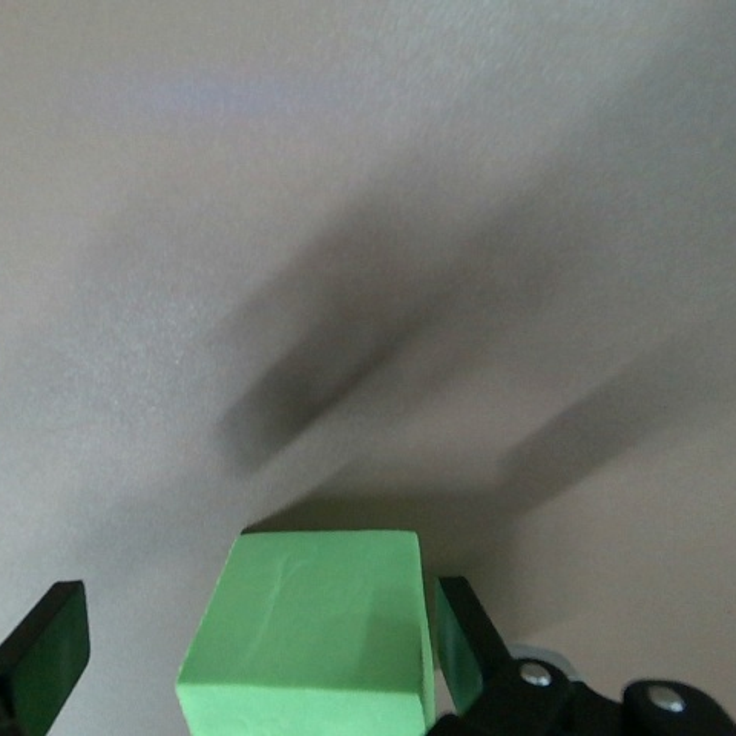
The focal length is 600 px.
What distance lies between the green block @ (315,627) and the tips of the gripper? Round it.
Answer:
~2 cm.
